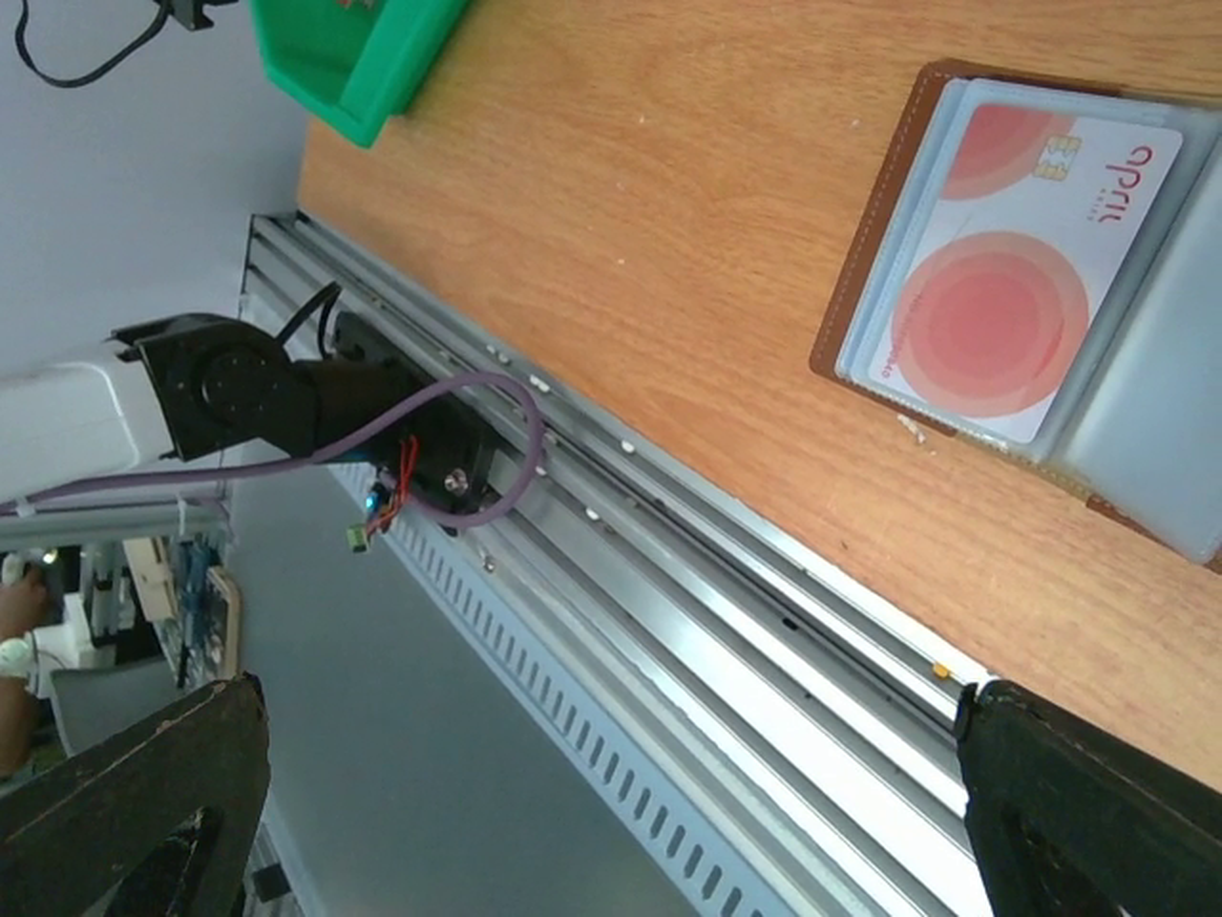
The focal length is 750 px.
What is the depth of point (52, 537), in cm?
66.1
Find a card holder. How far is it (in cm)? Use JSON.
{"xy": [913, 163], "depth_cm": 23.2}
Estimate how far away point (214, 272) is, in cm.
67.3
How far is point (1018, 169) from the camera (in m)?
0.208
